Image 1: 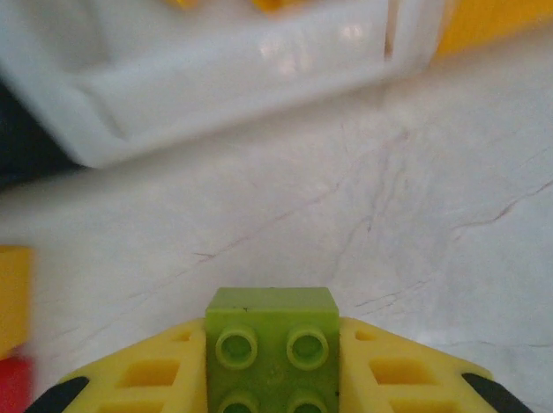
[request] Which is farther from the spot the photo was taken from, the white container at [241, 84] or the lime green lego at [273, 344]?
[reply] the white container
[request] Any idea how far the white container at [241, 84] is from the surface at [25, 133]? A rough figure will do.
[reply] around 6 cm
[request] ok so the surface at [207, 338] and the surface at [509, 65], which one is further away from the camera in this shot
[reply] the surface at [509, 65]
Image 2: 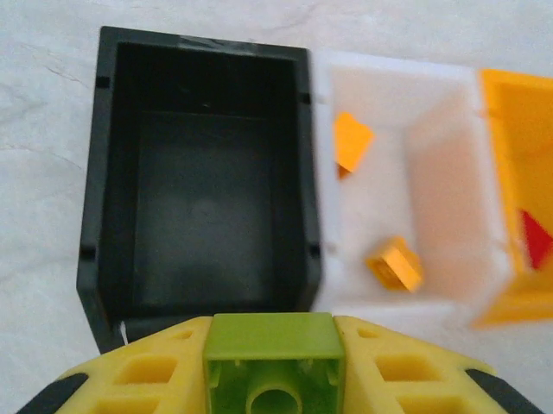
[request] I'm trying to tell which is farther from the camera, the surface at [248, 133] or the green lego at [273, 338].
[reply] the surface at [248, 133]
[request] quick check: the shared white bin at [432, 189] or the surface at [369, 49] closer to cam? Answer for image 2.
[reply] the shared white bin at [432, 189]
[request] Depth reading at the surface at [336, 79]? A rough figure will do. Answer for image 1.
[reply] around 11 cm
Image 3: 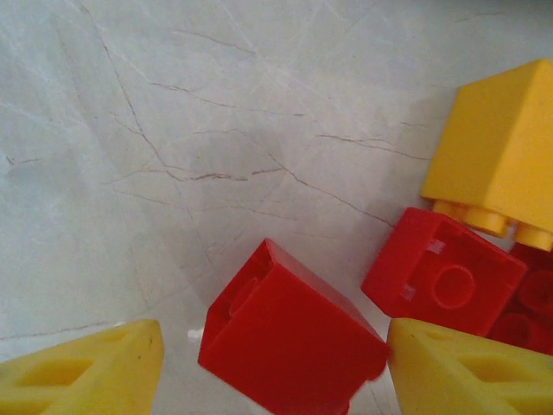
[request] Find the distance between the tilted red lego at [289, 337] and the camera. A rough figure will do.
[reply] around 8 cm
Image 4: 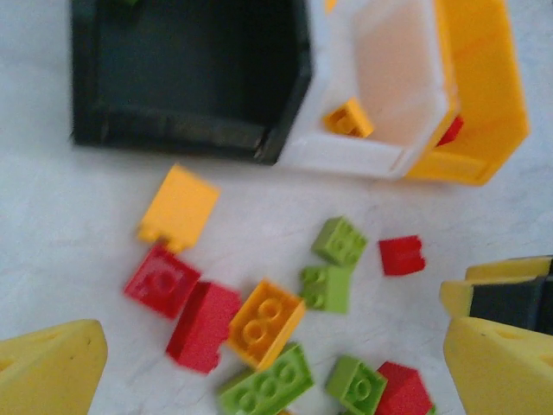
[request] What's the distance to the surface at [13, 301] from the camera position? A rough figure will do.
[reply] around 17 cm
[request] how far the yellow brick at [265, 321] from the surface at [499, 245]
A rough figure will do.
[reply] around 33 cm
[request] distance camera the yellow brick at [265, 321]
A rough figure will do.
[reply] around 21 cm
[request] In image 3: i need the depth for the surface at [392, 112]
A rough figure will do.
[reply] around 11 cm
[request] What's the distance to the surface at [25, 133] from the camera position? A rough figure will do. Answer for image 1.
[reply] around 10 cm
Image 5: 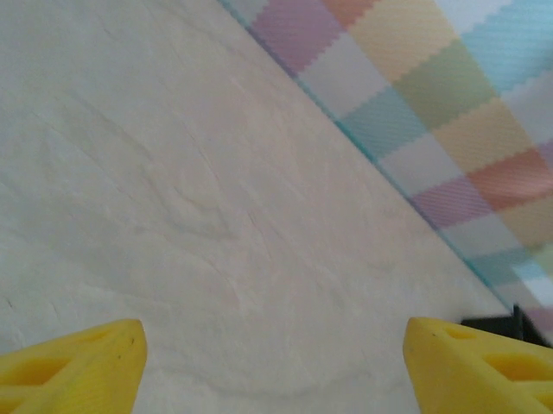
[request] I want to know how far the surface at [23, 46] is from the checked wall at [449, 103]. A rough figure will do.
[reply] around 44 cm
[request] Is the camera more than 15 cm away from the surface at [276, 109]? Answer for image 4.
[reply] yes
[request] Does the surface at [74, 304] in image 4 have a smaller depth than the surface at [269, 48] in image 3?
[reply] no
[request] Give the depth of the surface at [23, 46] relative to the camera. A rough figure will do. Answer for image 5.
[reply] around 25 cm
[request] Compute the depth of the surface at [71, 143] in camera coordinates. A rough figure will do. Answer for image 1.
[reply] around 10 cm
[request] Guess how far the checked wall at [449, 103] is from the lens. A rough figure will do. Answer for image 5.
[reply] around 42 cm
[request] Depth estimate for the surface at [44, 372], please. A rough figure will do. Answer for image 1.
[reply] around 14 cm
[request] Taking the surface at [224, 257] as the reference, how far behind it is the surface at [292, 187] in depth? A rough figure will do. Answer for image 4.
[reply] around 4 cm
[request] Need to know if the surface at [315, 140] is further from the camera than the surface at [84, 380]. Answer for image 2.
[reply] yes
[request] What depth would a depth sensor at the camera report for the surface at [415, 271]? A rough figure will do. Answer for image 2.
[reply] around 24 cm
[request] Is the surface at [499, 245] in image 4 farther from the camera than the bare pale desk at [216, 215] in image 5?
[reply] yes
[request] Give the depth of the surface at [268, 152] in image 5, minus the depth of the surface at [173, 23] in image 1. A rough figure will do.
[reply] 23 cm
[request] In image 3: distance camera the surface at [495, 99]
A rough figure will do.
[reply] around 9 cm
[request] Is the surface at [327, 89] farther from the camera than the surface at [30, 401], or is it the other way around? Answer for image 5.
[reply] the surface at [327, 89]
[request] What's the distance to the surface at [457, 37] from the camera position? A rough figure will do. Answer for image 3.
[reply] around 11 cm
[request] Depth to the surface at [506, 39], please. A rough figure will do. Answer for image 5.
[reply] around 35 cm
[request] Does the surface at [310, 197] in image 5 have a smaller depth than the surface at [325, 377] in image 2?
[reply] no
